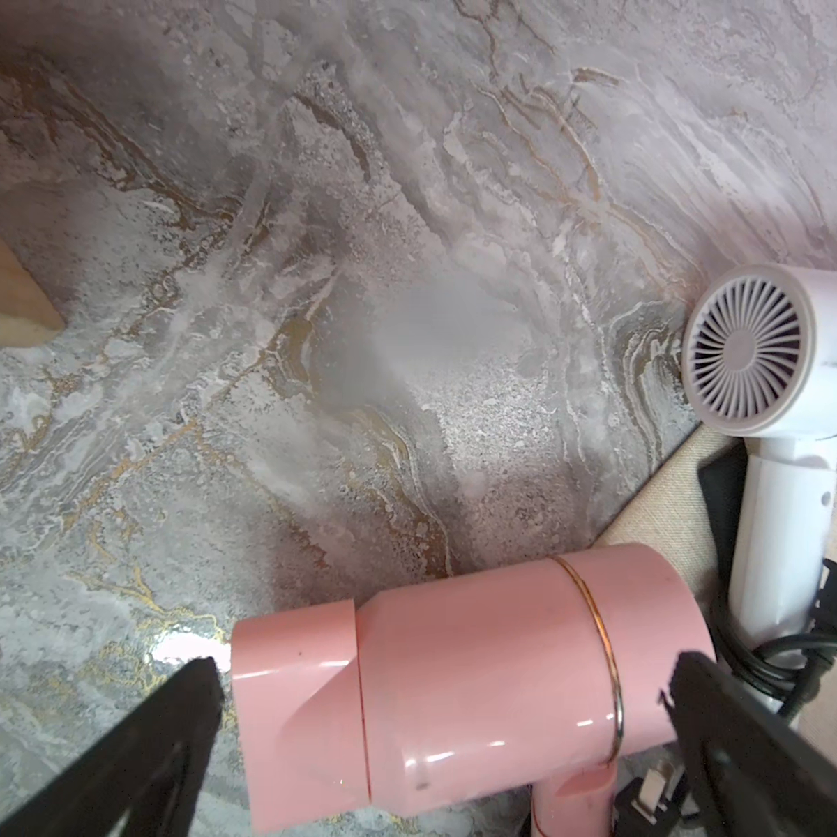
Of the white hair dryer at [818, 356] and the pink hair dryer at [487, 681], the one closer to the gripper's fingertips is the pink hair dryer.
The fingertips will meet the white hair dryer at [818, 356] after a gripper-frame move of 129 mm to the right, 30 mm up and 92 mm forward.
